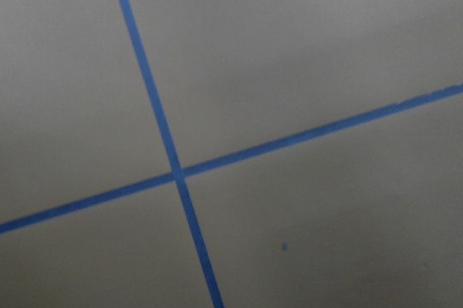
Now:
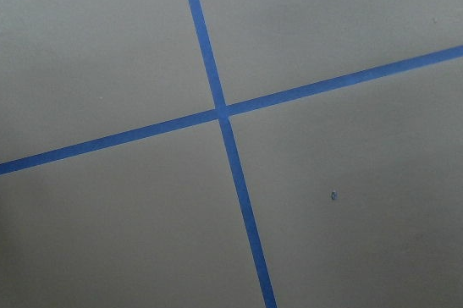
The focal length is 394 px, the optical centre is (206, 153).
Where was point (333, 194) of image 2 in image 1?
[283, 244]
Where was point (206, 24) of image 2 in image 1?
[160, 95]
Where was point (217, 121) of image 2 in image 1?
[174, 183]
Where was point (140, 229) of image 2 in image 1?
[106, 288]
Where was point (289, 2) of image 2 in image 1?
[234, 73]
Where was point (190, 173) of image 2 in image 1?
[152, 232]
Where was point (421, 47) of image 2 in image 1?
[352, 108]
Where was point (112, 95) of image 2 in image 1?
[76, 163]
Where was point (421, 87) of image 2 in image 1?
[354, 144]
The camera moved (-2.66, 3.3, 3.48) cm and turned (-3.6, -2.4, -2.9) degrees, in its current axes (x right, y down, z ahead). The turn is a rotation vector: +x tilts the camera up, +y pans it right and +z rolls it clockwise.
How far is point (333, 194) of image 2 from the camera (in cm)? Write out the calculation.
Same point in image 1: (283, 244)
Lens distortion: small
Without the rotation = (283, 244) rotated by (3.6, 2.4, 2.9) degrees = (295, 223)
Disparity in x = 295 - 333 = -38 px
Pixels from centre = 295 - 206 = 89 px
Depth = (focal length · move right - pixels from centre · move ahead) / disparity = (394 · (-2.66) - 89 · 3.48) / (-38) = (-1048.04 - 309.72) / (-38) = -1357.76 / (-38) = 35.7 cm
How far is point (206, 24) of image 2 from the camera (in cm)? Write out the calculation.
Same point in image 1: (160, 95)
Lens distortion: small
Without the rotation = (160, 95) rotated by (3.6, 2.4, 2.9) degrees = (180, 68)
Disparity in y = 68 - 24 = 44 px
Pixels from centre = 68 - 153 = -85 px
Depth = (focal length · move down - pixels from centre · move ahead) / disparity = (394 · 3.3 - (-85) · 3.48) / 44 = (1300.2 - (-295.8)) / 44 = 1596 / 44 = 36.3 cm
